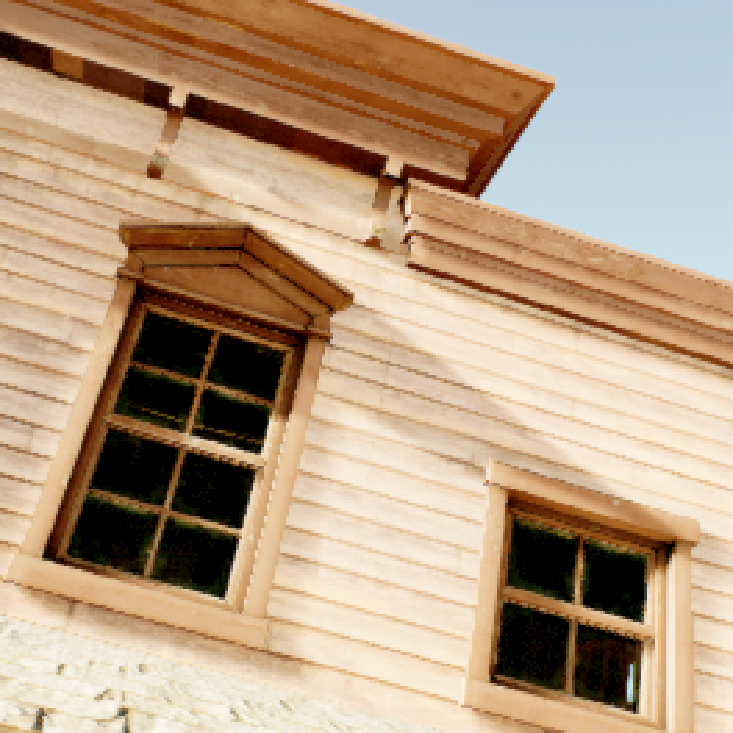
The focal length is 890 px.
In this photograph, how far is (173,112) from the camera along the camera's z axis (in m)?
5.48

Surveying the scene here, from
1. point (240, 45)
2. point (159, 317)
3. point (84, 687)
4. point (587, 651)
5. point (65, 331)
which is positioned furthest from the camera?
point (587, 651)

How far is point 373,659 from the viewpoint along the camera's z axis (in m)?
4.43

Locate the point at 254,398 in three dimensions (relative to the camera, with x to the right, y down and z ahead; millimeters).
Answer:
(-652, 185, 4970)

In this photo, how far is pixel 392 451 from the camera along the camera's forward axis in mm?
4996

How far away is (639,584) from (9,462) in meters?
3.62

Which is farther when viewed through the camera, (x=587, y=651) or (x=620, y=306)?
(x=587, y=651)

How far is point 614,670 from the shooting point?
6737mm

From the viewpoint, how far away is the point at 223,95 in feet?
18.1

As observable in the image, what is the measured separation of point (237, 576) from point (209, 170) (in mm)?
2521

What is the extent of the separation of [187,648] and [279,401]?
1.48 metres

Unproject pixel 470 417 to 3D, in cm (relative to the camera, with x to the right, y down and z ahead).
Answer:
(58, 31, 525)

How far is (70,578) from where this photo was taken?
408 centimetres

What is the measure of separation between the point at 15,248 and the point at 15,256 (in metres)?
0.06

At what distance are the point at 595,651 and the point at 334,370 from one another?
139 inches

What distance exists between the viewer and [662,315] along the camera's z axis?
5.94 m

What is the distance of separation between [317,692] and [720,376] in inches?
132

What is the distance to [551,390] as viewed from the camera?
551cm

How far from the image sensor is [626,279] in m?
5.90

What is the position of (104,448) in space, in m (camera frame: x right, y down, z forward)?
(-1.46, 0.46, 4.75)

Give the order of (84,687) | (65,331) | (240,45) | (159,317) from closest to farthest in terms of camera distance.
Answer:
(84,687) < (65,331) < (159,317) < (240,45)

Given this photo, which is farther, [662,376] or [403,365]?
[662,376]

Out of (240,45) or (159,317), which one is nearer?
(159,317)
